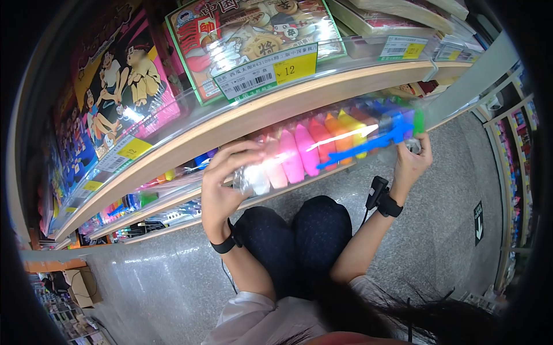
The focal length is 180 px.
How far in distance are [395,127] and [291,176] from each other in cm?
15.4

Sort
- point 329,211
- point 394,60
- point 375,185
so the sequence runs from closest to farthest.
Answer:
1. point 394,60
2. point 375,185
3. point 329,211

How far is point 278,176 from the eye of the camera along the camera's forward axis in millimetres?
213

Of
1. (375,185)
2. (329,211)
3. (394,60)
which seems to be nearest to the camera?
(394,60)

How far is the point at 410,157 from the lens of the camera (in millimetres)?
228

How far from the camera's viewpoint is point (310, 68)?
0.420 feet

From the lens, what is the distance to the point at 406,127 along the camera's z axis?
18.7cm

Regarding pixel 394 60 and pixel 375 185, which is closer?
pixel 394 60

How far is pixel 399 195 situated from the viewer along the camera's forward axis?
253 mm

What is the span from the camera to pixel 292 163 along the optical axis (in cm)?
20.6

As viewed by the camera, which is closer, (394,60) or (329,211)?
(394,60)

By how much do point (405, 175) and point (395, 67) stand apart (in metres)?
0.181

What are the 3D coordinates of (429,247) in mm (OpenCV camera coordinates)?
(786, 395, 570)

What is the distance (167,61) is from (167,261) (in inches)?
36.39

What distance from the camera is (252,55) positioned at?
0.117 m

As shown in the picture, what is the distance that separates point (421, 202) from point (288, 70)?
86.4 centimetres

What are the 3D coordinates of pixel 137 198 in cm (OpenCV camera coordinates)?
(-33.0, 6.8, 32.4)

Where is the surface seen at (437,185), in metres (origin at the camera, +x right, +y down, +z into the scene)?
(0.820, 0.078, 0.605)

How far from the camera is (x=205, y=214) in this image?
23.3 centimetres

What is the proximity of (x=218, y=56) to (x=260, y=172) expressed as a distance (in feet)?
0.450

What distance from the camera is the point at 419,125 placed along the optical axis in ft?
0.615

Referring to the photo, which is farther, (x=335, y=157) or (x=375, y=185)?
(x=375, y=185)

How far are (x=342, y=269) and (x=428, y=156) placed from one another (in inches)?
10.55
